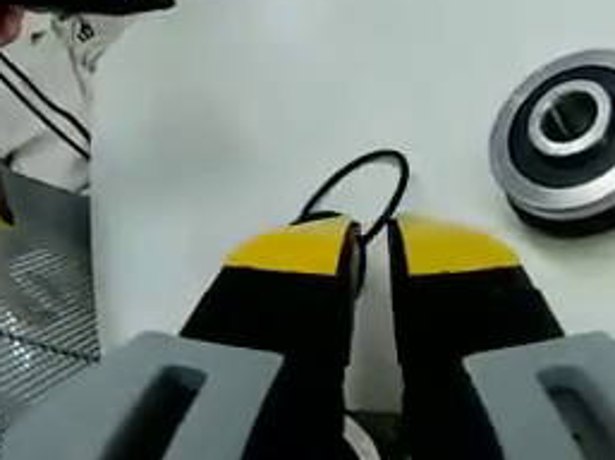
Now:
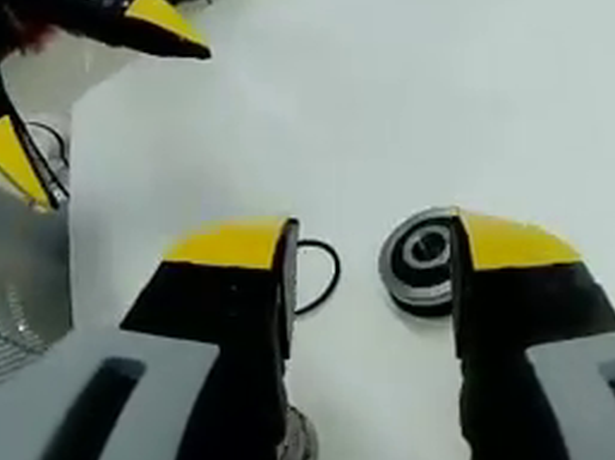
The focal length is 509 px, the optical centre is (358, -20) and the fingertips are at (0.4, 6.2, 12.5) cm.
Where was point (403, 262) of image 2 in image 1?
[528, 144]
